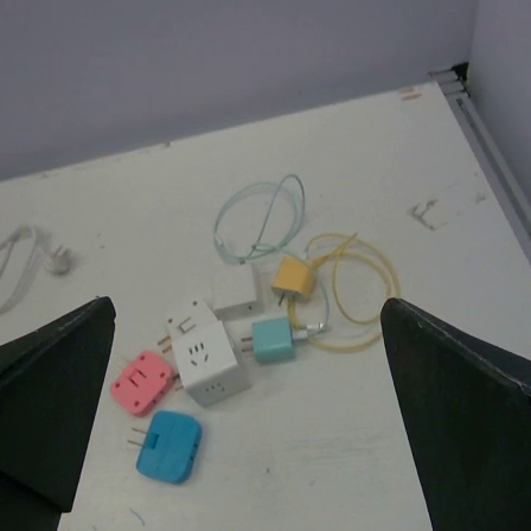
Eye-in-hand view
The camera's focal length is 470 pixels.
Question: What width must the gripper clear to close on the pink adapter near <144, 383>? Answer in a sentence.
Answer: The span of the pink adapter near <144, 383> from edge to edge is 2.6 inches.

Question: Judging from the image, how far is the blue adapter near <168, 446> from the white cube near <206, 353>? Answer in a sentence.
Answer: The distance of the blue adapter near <168, 446> from the white cube near <206, 353> is about 3.9 inches.

Question: What is the depth value of the pink adapter near <144, 383>? Answer in a sentence.
Answer: The range from the camera to the pink adapter near <144, 383> is 20.2 inches.

